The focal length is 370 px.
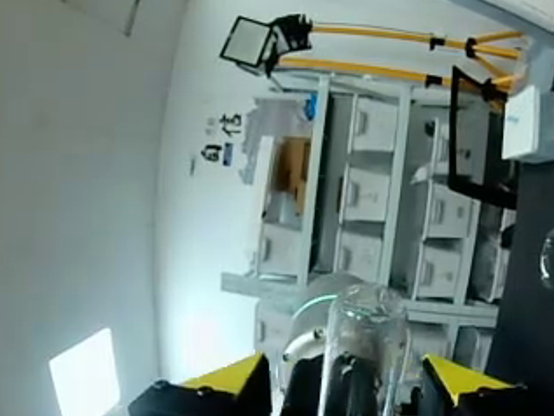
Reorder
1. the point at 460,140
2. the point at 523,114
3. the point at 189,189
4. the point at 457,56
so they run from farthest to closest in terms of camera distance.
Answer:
the point at 189,189 → the point at 457,56 → the point at 460,140 → the point at 523,114

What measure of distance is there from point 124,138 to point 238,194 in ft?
2.872

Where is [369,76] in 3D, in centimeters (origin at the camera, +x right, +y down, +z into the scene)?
(42.7, -64.5, 166.8)

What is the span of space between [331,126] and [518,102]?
1848mm

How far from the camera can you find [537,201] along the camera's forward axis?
50.7 centimetres

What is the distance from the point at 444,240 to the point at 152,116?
2.109m

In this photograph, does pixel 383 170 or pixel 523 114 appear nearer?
pixel 523 114

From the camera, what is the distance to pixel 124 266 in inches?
95.44

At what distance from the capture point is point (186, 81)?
8.546ft

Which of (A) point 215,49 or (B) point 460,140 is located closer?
(B) point 460,140

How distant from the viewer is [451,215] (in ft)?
5.427

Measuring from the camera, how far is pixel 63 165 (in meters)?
1.776

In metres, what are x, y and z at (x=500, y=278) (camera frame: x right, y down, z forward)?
(1.209, 0.384, 1.721)

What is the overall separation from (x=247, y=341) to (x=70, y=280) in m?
1.333

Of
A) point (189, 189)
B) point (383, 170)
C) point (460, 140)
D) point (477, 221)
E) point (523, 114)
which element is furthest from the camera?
point (189, 189)

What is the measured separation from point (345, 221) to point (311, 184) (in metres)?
0.263

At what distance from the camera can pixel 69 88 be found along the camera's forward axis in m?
1.698

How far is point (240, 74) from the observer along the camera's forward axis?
8.159 ft

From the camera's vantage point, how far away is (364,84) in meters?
1.990

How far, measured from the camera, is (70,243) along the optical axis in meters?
1.896

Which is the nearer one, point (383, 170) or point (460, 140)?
point (460, 140)

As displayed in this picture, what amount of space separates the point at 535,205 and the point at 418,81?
127.2cm

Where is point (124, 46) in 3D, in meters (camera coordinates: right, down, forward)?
(-1.008, -1.019, 2.063)
